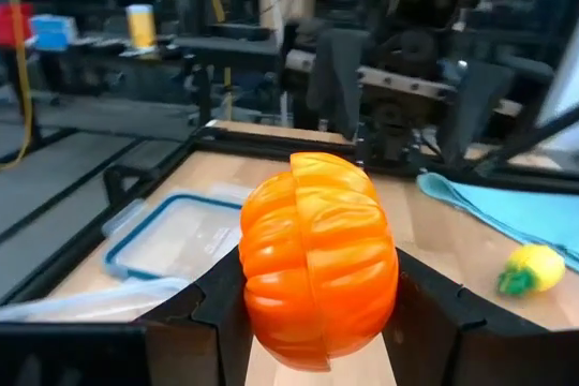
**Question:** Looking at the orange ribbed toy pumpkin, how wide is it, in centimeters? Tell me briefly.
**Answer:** The orange ribbed toy pumpkin: about 3.5 cm.

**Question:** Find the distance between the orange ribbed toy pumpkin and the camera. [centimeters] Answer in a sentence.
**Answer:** That's 7.6 cm.

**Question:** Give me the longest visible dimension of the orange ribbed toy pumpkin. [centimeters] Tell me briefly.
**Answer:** Looks like 5.0 cm.

